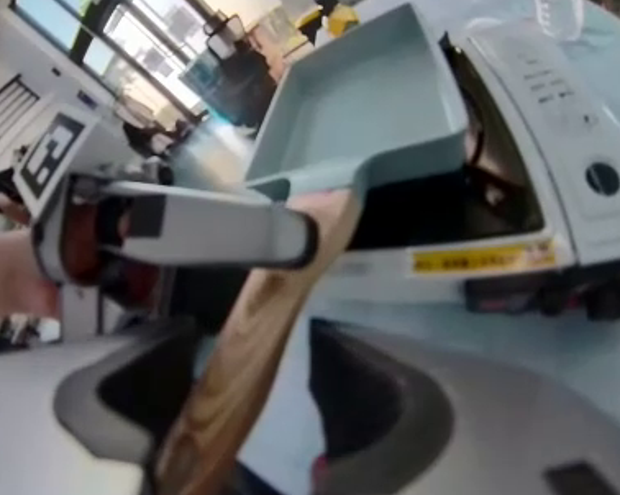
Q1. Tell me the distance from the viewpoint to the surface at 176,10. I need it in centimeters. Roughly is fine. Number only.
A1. 202

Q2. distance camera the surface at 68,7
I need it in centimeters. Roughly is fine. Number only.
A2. 148

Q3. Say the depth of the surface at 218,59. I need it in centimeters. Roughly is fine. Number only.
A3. 200

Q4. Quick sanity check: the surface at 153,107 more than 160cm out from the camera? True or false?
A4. true

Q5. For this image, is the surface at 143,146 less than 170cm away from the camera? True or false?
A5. false

